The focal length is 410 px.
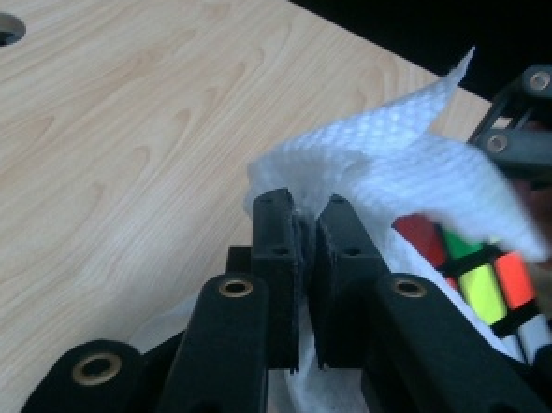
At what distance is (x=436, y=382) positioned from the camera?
5.1cm

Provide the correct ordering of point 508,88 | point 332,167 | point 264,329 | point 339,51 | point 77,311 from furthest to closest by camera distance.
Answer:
1. point 339,51
2. point 77,311
3. point 508,88
4. point 332,167
5. point 264,329

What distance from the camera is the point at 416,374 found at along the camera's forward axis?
0.06 meters

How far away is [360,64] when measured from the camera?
39.9cm

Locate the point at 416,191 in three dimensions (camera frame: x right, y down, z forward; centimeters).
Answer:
(3.5, -0.4, 10.2)

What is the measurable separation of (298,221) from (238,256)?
0.02 m

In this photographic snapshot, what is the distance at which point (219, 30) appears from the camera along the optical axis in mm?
374

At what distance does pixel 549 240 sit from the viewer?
16.4cm

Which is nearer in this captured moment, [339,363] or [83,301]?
[339,363]

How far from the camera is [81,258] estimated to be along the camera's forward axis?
0.696 ft

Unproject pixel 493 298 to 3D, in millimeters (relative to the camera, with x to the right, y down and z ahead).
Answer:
(59, 25, 113)

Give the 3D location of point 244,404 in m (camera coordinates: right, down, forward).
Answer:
(-0.004, 0.024, 0.048)

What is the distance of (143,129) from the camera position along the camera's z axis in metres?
0.28

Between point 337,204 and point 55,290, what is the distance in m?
0.17

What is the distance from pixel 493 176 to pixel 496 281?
1.19 inches

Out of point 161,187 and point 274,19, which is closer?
point 161,187

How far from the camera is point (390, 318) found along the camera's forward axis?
64mm

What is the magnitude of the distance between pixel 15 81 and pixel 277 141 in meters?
0.19

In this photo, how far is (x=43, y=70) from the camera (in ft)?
0.95

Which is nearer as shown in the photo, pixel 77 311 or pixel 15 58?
pixel 77 311

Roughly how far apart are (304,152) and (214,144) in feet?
0.64

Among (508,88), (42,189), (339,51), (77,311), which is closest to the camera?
(508,88)

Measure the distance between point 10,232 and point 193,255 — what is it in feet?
0.32
